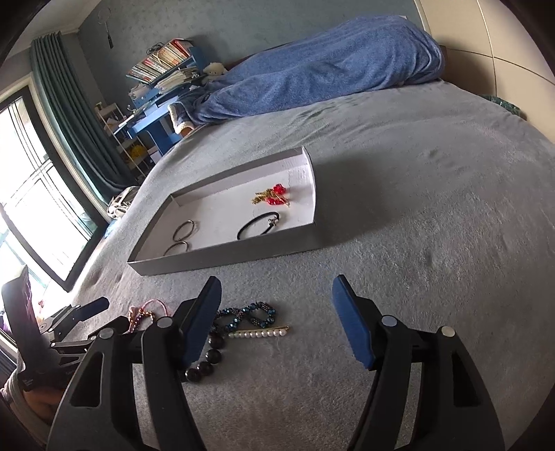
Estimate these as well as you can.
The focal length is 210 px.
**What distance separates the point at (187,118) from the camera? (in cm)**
about 93.2 cm

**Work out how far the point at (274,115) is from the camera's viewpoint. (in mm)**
about 764 mm

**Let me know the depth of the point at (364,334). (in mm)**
about 69 mm

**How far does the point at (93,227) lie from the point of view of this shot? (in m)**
about 1.546 m

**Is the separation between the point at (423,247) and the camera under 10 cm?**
no

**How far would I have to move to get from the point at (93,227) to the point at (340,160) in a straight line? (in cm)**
about 226.1 cm

